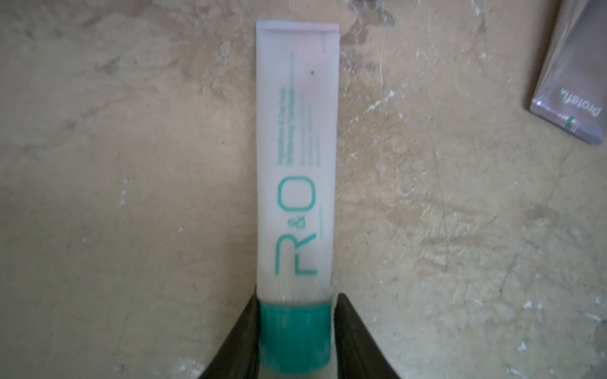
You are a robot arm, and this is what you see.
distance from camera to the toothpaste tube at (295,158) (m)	0.09
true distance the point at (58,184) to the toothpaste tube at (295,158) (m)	0.11
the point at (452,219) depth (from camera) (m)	0.12
